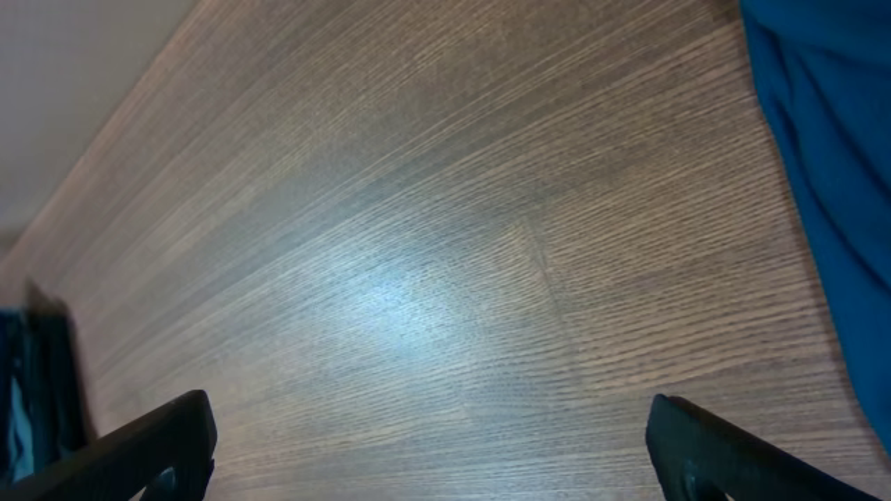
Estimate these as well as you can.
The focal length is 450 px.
Sideways adjustment for the blue cloth at (817,39)? Right: 0.134 m.
How far ahead, along the approach direction, is the blue cloth at (817,39) from the gripper fingers? ~0.106 m.
up or down in the picture so the gripper points at the blue cloth at (817,39) Up.
